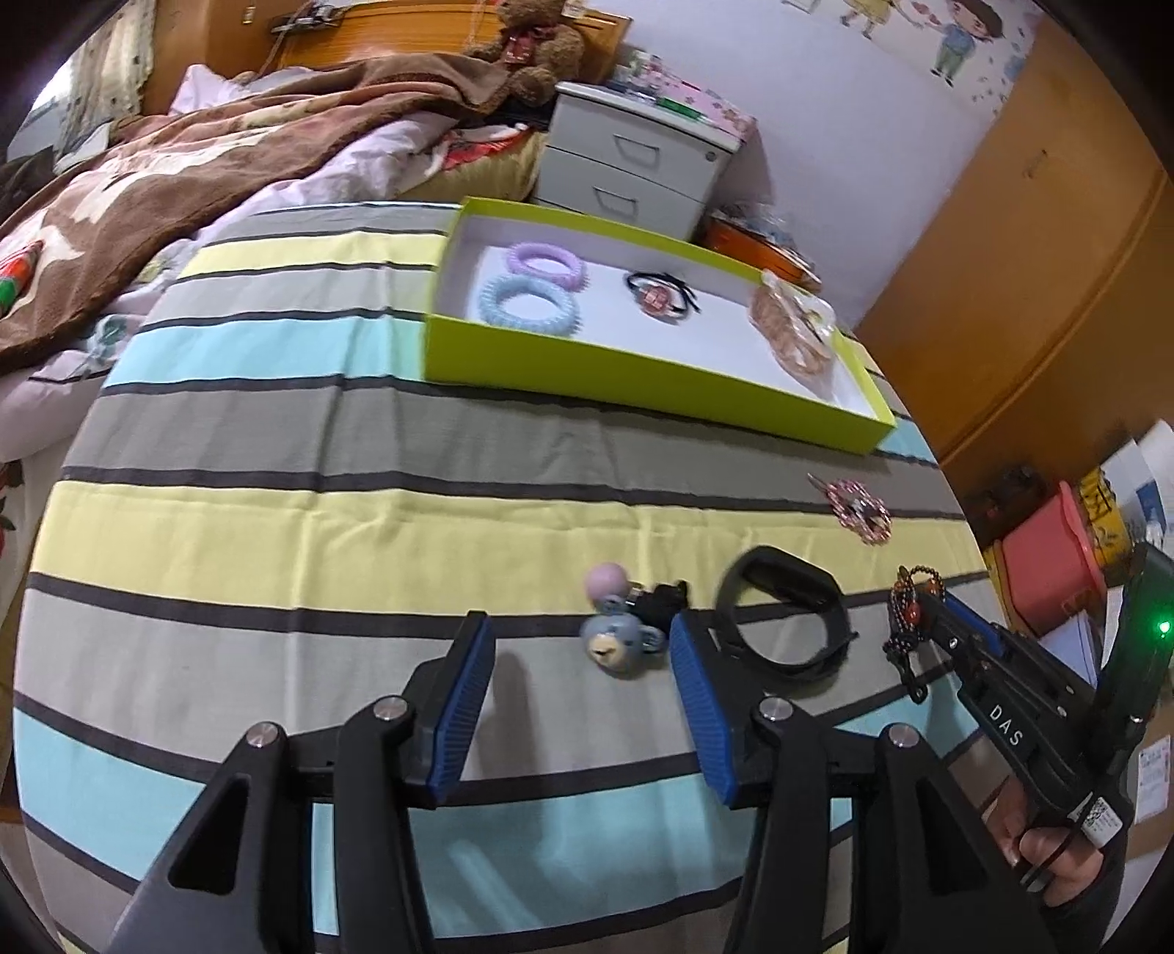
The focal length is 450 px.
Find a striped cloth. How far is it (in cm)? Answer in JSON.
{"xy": [275, 521], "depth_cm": 12.9}
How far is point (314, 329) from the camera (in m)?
0.180
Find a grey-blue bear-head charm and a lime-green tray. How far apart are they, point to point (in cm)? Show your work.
Grey-blue bear-head charm: at (617, 641), depth ≈ 13.1 cm
Lime-green tray: at (462, 349), depth ≈ 16.8 cm
Gap in the image plane ≈ 11.8 cm
Depth gap = 16.8 − 13.1 = 3.7 cm
Straight-line distance = √(gap in the image plane² + depth gap²) = √(11.8² + 3.7²) = 12.4 cm
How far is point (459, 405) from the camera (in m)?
0.179
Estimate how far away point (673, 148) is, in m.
0.699
